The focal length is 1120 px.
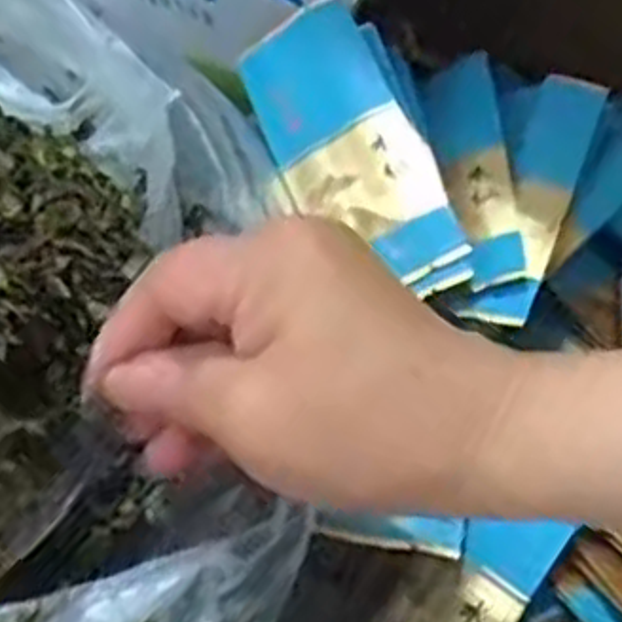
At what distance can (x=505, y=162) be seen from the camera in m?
0.446

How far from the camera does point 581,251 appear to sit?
1.545 ft

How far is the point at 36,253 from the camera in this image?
1.146ft

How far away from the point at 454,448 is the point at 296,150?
0.217m

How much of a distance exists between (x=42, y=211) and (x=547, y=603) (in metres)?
0.213

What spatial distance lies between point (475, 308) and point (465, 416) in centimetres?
15.4

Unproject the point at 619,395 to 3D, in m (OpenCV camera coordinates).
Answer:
(0.073, 0.020, 0.265)

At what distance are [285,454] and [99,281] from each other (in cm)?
12.1

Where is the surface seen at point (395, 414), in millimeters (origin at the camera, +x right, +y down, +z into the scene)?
(20, 24, 262)

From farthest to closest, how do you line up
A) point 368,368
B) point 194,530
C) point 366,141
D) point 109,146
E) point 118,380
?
point 366,141 > point 109,146 > point 194,530 > point 118,380 > point 368,368

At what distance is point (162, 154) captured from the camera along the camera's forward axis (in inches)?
15.03

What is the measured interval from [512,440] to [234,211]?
162 mm

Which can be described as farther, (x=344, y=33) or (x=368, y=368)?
(x=344, y=33)

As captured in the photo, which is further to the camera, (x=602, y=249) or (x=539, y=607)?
(x=602, y=249)

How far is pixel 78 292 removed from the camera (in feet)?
1.162

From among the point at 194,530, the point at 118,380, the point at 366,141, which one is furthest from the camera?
the point at 366,141

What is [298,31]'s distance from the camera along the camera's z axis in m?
0.465

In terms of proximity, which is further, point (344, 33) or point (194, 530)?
point (344, 33)

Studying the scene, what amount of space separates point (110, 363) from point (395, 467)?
85 millimetres

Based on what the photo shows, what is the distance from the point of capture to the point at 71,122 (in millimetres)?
399

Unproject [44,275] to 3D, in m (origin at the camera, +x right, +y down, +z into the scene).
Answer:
(-0.082, -0.011, 0.349)

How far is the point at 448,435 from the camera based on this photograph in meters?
0.263

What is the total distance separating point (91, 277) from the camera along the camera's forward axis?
359 mm
